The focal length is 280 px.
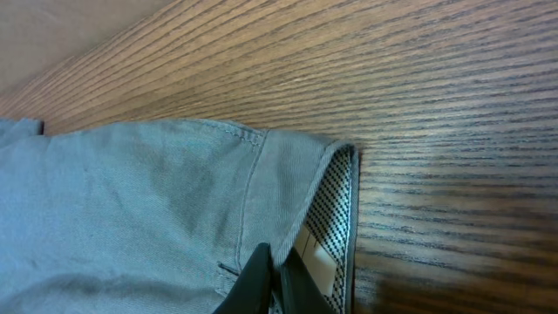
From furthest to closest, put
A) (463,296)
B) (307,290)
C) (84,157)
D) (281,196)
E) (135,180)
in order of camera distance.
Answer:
(84,157), (135,180), (281,196), (463,296), (307,290)

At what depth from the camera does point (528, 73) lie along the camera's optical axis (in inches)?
3.44

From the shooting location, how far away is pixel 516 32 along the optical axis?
91 millimetres

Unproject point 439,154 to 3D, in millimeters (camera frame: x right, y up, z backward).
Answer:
(55, 0, -96)

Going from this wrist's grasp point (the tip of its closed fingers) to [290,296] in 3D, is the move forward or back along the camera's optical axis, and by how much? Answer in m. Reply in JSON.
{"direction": "back", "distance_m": 0.035}

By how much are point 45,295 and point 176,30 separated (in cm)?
21.4

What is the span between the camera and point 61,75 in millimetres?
286

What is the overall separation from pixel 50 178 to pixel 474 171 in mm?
291

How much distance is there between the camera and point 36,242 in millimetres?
229

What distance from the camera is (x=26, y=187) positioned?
0.827ft

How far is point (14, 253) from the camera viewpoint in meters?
0.242

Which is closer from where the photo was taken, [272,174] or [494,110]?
[494,110]

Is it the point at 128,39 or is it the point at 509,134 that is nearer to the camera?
the point at 509,134

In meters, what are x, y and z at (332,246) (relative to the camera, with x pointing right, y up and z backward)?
(0.021, -0.034, -0.106)

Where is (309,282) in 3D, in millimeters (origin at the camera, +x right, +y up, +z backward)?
(8, -29, -66)

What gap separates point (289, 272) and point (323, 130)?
66 mm

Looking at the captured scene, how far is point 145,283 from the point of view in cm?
16.1

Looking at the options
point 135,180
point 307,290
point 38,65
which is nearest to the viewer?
point 307,290

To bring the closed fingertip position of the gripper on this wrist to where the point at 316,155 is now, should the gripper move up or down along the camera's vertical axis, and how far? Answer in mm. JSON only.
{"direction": "up", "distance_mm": 35}

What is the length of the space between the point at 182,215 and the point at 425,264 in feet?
0.381

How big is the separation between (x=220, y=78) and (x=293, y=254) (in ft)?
0.372

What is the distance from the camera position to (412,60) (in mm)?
107

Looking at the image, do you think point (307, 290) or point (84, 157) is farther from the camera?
point (84, 157)

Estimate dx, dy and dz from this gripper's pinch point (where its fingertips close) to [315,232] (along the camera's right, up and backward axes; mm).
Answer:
(15, 5, -15)

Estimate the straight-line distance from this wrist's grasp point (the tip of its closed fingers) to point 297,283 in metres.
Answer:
0.031

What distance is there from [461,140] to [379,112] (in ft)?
0.097

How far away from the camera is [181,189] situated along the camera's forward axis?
158 mm
